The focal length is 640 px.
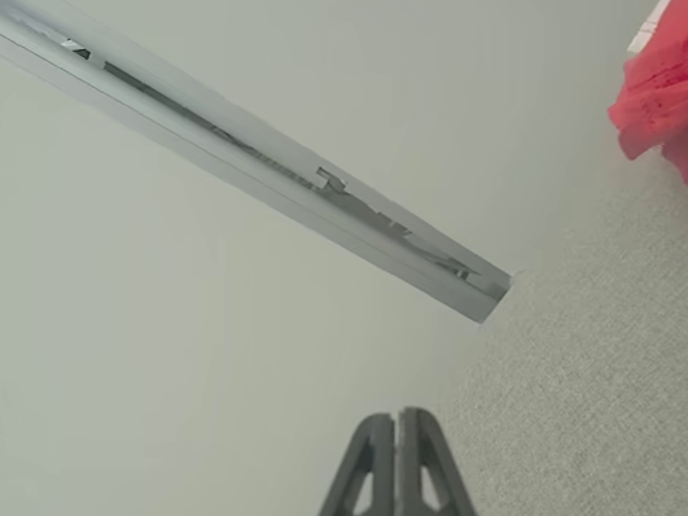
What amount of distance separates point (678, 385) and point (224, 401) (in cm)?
69.6

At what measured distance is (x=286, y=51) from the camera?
2.299 ft

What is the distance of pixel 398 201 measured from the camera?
0.749m

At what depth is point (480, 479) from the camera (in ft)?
1.032

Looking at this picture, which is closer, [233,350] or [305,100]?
[305,100]

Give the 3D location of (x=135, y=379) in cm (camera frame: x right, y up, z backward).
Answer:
(-27.5, -16.0, -83.9)

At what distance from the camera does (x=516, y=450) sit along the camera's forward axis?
30.0cm

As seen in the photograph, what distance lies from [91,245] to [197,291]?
0.129 meters

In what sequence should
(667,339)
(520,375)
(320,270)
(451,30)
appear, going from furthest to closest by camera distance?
(320,270)
(451,30)
(520,375)
(667,339)

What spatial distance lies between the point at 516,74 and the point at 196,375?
20.65 inches

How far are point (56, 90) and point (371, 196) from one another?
1.136 ft

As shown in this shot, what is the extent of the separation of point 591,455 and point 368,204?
20.87 inches

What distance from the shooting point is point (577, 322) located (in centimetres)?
32.0

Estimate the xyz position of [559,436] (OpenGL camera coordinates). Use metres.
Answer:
(0.097, -0.080, -0.274)

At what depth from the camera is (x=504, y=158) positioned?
72.4cm

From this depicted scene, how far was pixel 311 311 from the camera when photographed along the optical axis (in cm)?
79.5

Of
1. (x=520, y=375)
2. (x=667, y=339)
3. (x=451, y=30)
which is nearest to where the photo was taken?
(x=667, y=339)

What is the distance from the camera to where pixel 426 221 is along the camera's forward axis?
2.474ft

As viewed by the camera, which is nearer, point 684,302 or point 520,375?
point 684,302

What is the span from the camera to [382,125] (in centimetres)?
72.0

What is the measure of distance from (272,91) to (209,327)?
11.43 inches

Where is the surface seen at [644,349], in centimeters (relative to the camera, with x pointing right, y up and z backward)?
(12.5, -3.8, -25.6)
